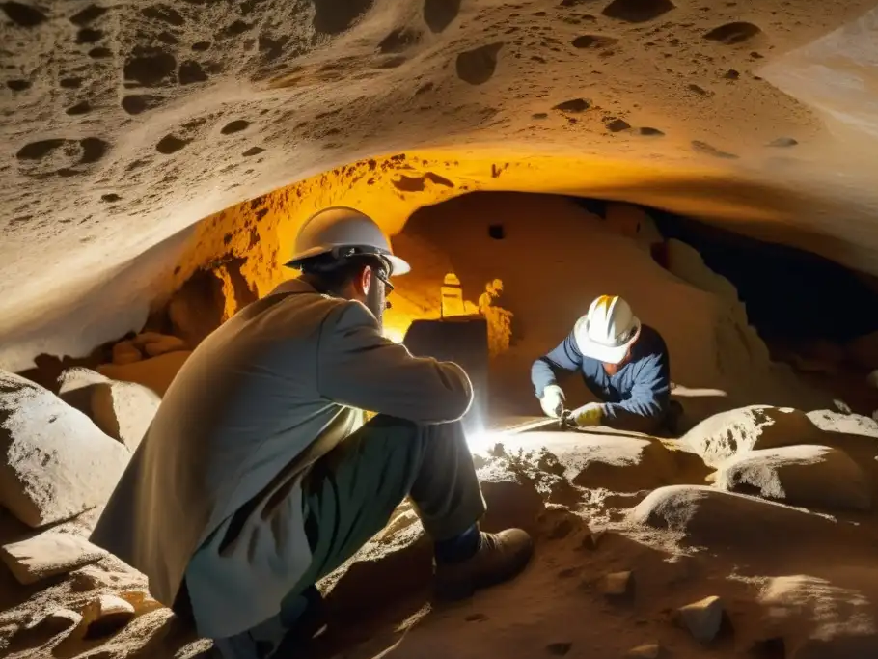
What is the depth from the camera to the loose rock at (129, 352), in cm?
464.8
